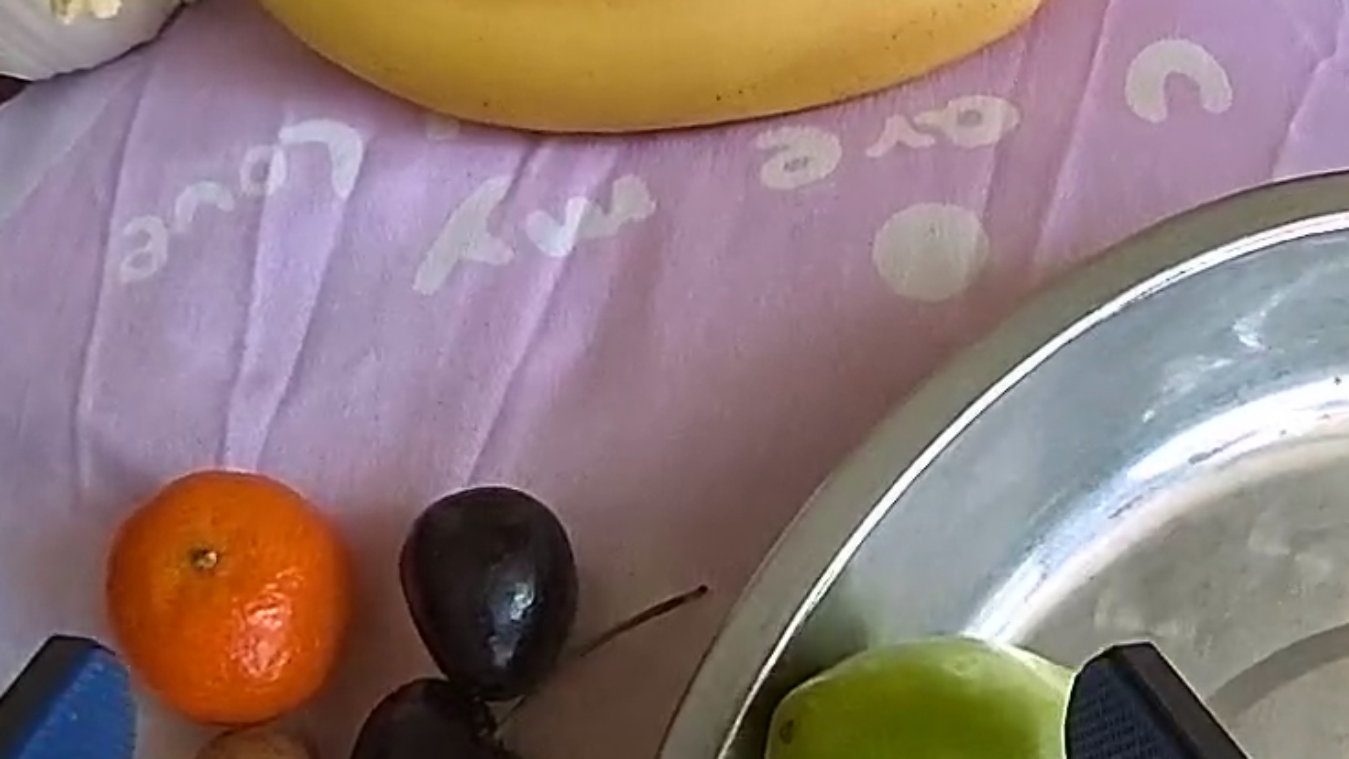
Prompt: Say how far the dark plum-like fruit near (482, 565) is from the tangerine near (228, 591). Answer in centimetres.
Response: 3.9 centimetres

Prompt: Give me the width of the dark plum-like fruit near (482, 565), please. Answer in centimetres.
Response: 2.5 centimetres

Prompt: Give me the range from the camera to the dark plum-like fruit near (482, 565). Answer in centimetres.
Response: 15.6 centimetres

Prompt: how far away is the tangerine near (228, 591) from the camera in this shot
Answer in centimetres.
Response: 15.8 centimetres

